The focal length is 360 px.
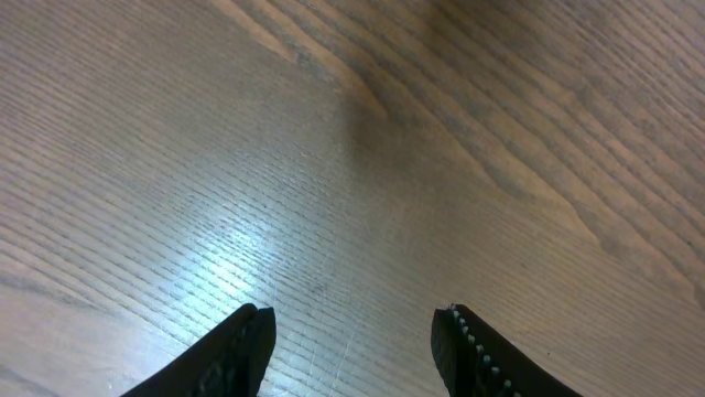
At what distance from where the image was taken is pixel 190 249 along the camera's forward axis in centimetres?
21.0

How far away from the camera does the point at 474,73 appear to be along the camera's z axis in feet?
0.673

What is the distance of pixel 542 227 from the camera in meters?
0.225

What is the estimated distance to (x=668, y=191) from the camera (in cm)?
22.7

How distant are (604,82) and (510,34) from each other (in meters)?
0.065

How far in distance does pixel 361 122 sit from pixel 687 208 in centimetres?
22.0

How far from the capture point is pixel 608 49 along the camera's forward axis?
0.209 meters

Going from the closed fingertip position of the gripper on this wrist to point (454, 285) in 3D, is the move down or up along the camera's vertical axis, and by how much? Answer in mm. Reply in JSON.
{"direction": "down", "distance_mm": 21}

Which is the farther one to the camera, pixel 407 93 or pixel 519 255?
pixel 519 255

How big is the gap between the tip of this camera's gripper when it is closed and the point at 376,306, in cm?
13.4

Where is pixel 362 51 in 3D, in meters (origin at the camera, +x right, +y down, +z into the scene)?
(0.004, -0.082, 0.199)

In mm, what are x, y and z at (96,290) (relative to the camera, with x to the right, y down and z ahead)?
(-154, 54, 210)

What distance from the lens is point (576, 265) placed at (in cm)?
23.1

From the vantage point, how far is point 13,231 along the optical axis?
0.201 meters

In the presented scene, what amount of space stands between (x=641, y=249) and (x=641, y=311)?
4.4cm

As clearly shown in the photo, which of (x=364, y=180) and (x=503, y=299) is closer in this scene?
(x=364, y=180)

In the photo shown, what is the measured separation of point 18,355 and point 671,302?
1.375ft

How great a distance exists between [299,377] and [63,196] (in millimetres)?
176

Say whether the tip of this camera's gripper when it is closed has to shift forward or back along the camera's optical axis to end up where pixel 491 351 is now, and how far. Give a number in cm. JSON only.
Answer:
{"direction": "back", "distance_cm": 2.5}

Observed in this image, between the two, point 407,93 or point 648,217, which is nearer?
point 407,93

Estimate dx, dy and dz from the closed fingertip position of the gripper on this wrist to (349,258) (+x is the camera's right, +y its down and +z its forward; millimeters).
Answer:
(-3, 2, 123)

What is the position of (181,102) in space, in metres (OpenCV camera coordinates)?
(-0.096, -0.054, 0.196)

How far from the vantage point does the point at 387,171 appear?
211 millimetres

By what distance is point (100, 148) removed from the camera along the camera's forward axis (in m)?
0.197

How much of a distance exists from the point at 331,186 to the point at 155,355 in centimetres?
15.1
